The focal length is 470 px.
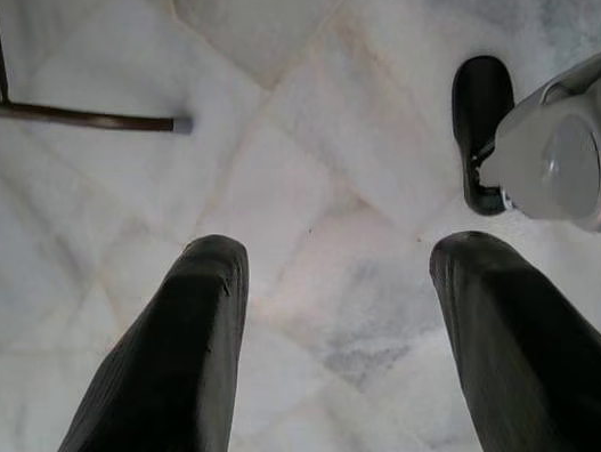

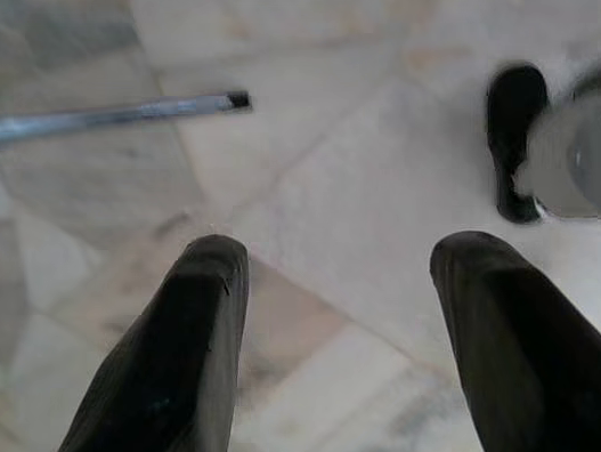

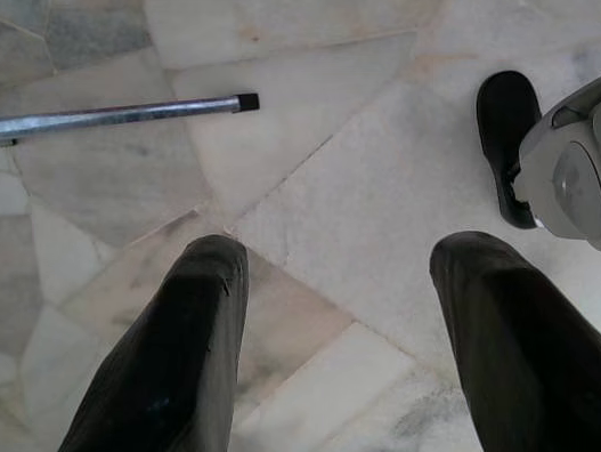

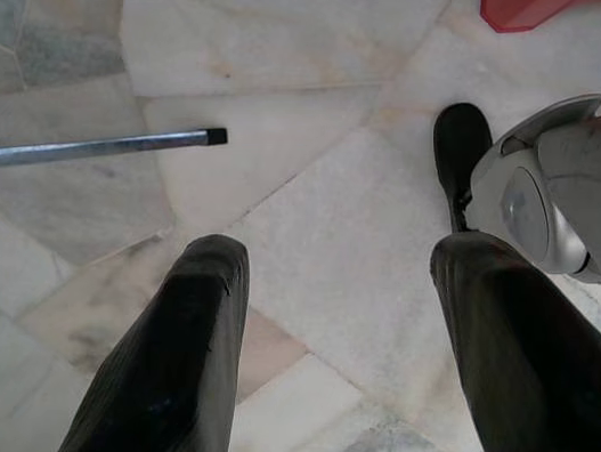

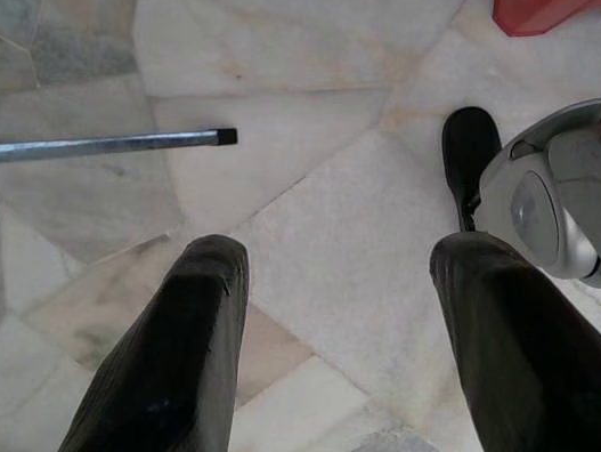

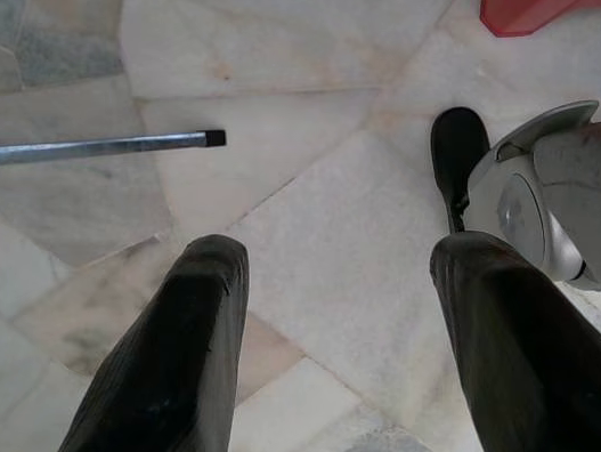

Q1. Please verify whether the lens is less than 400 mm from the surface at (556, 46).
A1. nope

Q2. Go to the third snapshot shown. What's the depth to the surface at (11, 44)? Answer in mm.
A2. 686 mm

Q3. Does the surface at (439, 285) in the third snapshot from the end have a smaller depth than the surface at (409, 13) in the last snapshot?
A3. yep

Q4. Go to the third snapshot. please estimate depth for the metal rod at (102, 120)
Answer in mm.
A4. 497 mm

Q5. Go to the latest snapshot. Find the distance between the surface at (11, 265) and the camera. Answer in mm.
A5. 764 mm

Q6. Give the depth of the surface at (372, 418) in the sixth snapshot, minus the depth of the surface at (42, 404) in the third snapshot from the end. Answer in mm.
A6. -144 mm

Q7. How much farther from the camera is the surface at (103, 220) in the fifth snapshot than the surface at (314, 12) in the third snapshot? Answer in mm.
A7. 133 mm

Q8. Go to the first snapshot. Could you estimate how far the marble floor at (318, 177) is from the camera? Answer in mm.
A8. 635 mm

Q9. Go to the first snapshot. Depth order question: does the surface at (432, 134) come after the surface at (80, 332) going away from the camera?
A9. nope

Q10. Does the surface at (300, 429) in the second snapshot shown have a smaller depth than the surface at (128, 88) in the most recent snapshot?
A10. nope

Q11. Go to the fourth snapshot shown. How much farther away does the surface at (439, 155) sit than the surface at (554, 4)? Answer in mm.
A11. 150 mm

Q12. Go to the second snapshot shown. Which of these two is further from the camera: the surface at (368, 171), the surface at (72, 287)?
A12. the surface at (72, 287)

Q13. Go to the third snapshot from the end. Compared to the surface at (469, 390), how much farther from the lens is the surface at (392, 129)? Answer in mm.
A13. 521 mm

